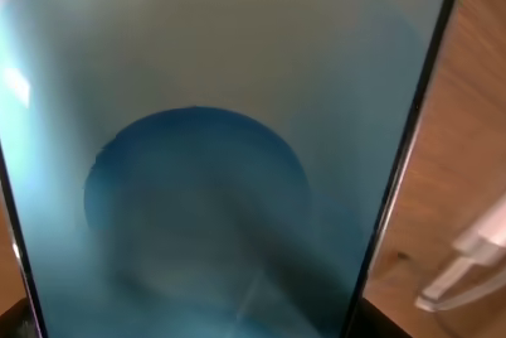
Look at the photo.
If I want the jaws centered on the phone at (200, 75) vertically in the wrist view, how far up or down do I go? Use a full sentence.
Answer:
Measured in the wrist cam image, the phone at (200, 75)'s vertical distance from the end effector's aim line is 5.9 cm up.
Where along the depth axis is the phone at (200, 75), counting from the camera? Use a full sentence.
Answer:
The phone at (200, 75) has a depth from the camera of 6.2 cm.
